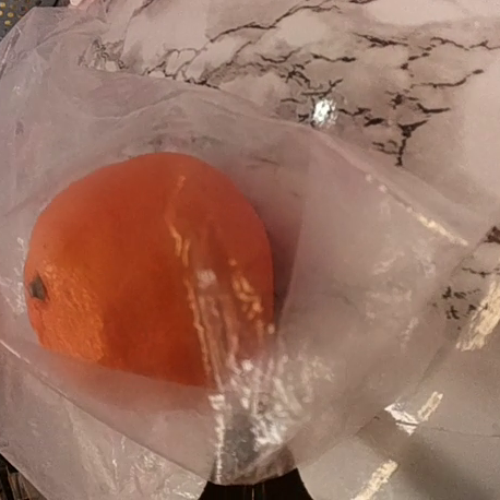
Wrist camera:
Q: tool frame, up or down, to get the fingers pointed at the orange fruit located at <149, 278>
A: up
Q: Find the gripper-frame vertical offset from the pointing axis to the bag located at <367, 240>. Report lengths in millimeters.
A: 45 up
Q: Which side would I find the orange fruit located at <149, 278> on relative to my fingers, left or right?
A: left
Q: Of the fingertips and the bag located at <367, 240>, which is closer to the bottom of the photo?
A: the fingertips
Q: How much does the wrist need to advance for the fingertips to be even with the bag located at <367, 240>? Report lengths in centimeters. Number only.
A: 2.2
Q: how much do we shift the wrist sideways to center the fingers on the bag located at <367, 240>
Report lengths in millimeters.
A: 31 right
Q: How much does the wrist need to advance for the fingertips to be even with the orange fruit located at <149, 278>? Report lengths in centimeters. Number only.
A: 0.8
